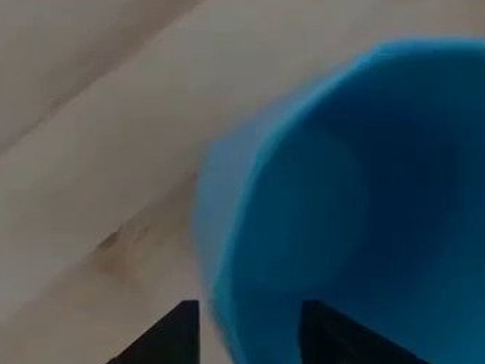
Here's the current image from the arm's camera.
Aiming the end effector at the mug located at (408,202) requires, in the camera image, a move up.
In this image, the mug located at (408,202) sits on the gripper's right.
